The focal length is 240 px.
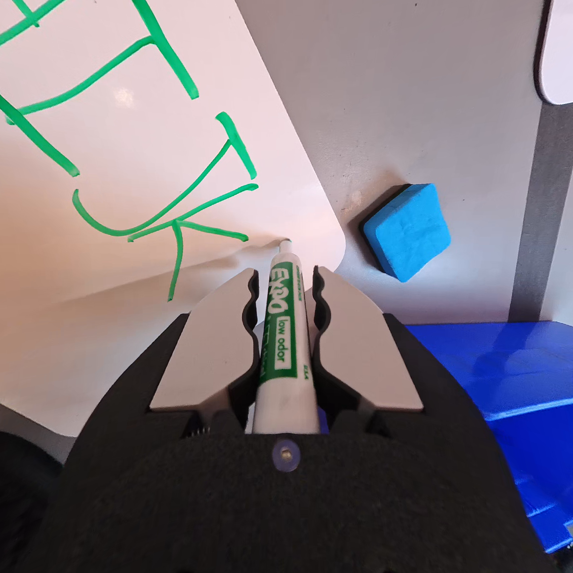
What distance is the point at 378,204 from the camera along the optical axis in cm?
16.8

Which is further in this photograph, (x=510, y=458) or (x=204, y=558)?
(x=510, y=458)

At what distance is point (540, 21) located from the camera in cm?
15.4

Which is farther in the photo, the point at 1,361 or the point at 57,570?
the point at 1,361

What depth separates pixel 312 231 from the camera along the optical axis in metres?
0.160

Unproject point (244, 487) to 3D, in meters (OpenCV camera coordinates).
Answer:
(-0.008, 0.038, 0.045)

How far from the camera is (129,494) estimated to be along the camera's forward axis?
0.044 metres

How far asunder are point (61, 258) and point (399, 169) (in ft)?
0.685

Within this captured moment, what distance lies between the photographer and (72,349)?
0.143 m

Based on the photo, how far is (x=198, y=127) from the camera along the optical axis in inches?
4.85

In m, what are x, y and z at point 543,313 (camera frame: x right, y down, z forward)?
(0.289, 0.030, 0.271)

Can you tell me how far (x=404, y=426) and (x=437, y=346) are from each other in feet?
0.462

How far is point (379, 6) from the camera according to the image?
12.7cm

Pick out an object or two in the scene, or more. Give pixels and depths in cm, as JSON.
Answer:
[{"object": "green-and-white marker", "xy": [283, 334], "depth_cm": 8.1}]

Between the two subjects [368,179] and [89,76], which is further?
[368,179]

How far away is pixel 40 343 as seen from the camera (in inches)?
5.41

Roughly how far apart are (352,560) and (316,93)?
0.178 metres

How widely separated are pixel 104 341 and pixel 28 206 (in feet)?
0.262
